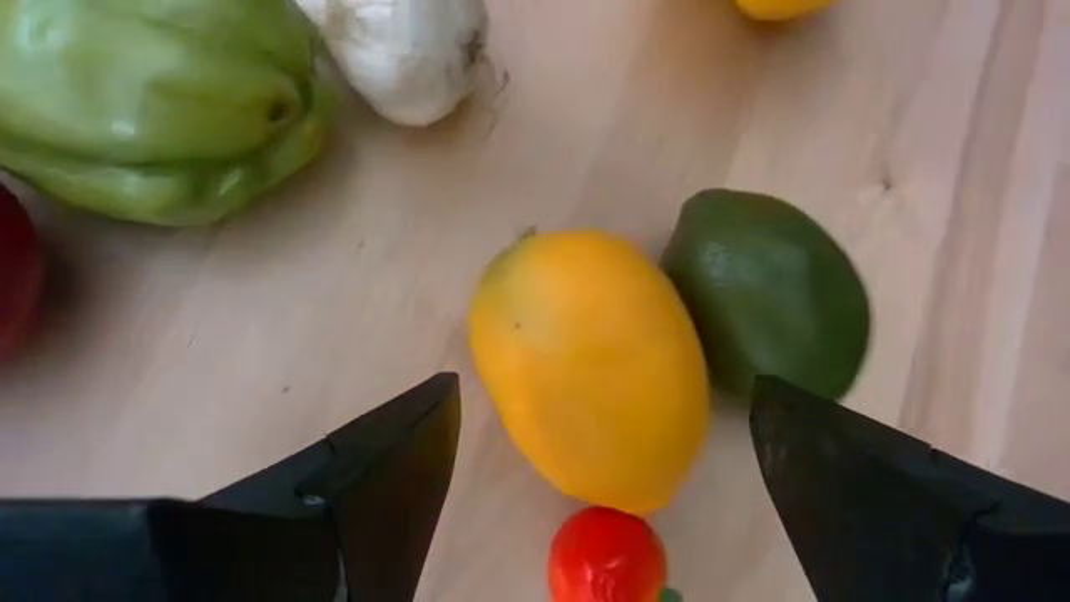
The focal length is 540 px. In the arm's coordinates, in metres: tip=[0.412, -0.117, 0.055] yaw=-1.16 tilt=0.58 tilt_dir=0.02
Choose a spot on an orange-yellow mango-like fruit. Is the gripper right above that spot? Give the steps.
Orange-yellow mango-like fruit: pixel (589, 368)
Going straight down, the gripper lands at: (575, 401)
Gap right in the image ≈ 0.002 m
Gap up in the image ≈ 0.007 m
Image right, in the arm's axes = (cos(yaw), sin(yaw)) = (cos(-1.16), sin(-1.16)) = (0.399, -0.917)
Image up, in the arm's axes = (-sin(yaw), cos(yaw)) = (0.917, 0.399)
Move = gap right × image right + gap up × image up = 0.002 × (0.399, -0.917) + 0.007 × (0.917, 0.399) = (0.007, 0.001) m
Target = tip + move = (0.412, -0.117) + (0.007, 0.001) = (0.419, -0.116) m
Distance to move = √(0.007² + 0.001²) = 0.007 m
Lined up (within 0.02 m)? 0.007 < 0.02, so yes
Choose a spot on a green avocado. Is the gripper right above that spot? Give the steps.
Green avocado: pixel (769, 310)
Going straight down, the gripper lands at: (575, 401)
Gap right in the image ≈ 0.053 m
Gap up in the image ≈ 0.023 m
Image right, in the arm's axes = (cos(yaw), sin(yaw)) = (cos(-1.16), sin(-1.16)) = (0.399, -0.917)
Image up, in the arm's axes = (-sin(yaw), cos(yaw)) = (0.917, 0.399)
Move = gap right × image right + gap up × image up = 0.053 × (0.399, -0.917) + 0.023 × (0.917, 0.399) = (0.042, -0.039) m
Target = tip + move = (0.412, -0.117) + (0.042, -0.039) = (0.454, -0.156) m
Distance to move = √(0.042² + (-0.039)²) = 0.057 m
Lined up (within 0.02 m)? 0.057 ≥ 0.02, so no
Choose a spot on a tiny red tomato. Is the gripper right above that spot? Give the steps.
Tiny red tomato: pixel (606, 556)
Going straight down, the gripper lands at: (575, 401)
Gap right in the image ≈ 0.016 m
Gap up in the image ≈ -0.039 m
Image right, in the arm's axes = (cos(yaw), sin(yaw)) = (cos(-1.16), sin(-1.16)) = (0.399, -0.917)
Image up, in the arm's axes = (-sin(yaw), cos(yaw)) = (0.917, 0.399)
Move = gap right × image right + gap up × image up = 0.016 × (0.399, -0.917) + (-0.039) × (0.917, 0.399) = (-0.029, -0.030) m
Target = tip + move = (0.412, -0.117) + (-0.029, -0.030) = (0.383, -0.147) m
Distance to move = √((-0.029)² + (-0.030)²) = 0.042 m
Lined up (within 0.02 m)? 0.042 ≥ 0.02, so no
